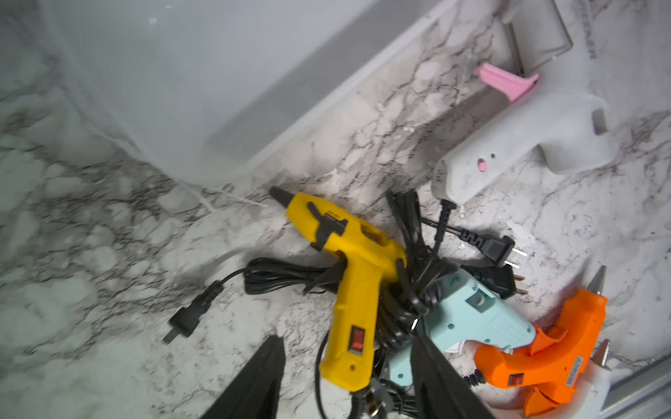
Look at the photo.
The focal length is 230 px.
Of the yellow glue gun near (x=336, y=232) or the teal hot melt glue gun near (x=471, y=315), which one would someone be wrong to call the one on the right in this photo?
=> the yellow glue gun
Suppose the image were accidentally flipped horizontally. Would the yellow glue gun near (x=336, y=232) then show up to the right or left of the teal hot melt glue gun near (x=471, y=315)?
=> right
